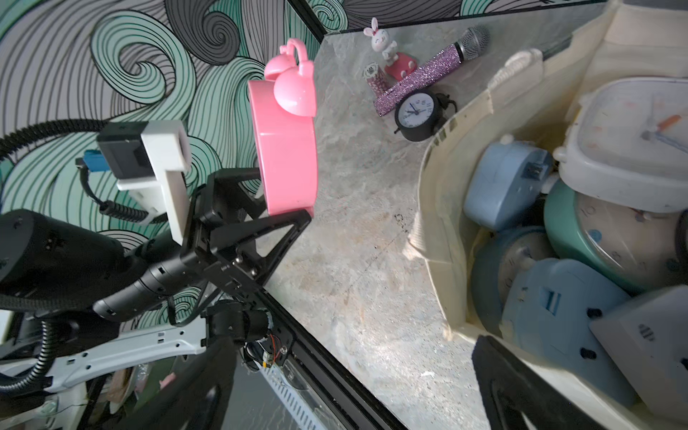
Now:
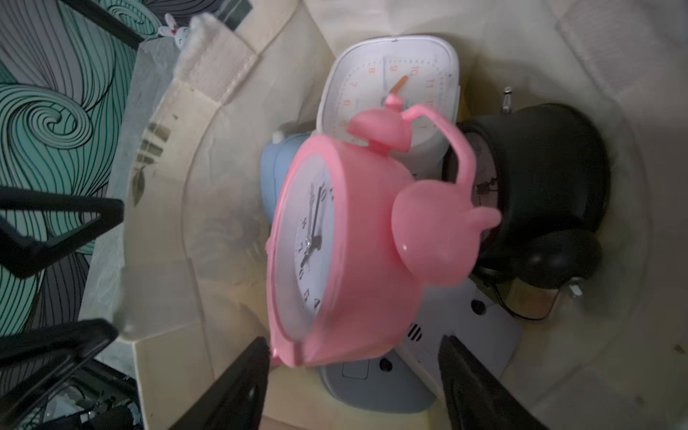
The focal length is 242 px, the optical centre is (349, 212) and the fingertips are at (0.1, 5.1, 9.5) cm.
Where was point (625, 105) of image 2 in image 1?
out of view
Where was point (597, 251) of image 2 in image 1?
out of view
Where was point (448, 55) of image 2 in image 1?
out of view
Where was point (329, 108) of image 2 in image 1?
[583, 130]
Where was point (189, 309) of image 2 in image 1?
[445, 253]
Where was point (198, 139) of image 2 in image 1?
[464, 133]
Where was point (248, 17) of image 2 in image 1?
[560, 53]
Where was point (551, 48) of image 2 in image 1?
out of view
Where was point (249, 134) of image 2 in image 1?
[486, 134]
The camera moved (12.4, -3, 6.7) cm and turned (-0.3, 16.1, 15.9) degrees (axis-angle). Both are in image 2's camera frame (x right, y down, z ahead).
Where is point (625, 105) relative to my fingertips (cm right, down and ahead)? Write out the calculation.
Match in image 1: out of view, so can't triangulate
Depth by eye ~ 9.1 cm
Right of the camera ~ 10.4 cm
Down from the camera ~ -3.8 cm
From the fingertips = (right, down, depth) - fingertips = (10.4, -3.8, 9.1) - (0.1, 5.1, 9.5) = (10.3, -8.9, -0.4) cm
If I closed now, would that point be between the fingertips? no
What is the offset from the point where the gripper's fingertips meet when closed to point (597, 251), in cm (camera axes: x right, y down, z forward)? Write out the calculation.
Match in image 1: out of view, so can't triangulate
Depth by eye ~ 9.7 cm
Right of the camera = (x - centre x) * depth / focal length = (597 - 349) * 9.7 / 242 = 9.9 cm
Down from the camera = (y - centre y) * depth / focal length = (251 - 212) * 9.7 / 242 = 1.6 cm
From the fingertips = (right, down, depth) - fingertips = (9.9, 1.6, 9.7) - (0.1, 5.1, 9.5) = (9.8, -3.5, 0.2) cm
If I closed now, would that point be between the fingertips? no
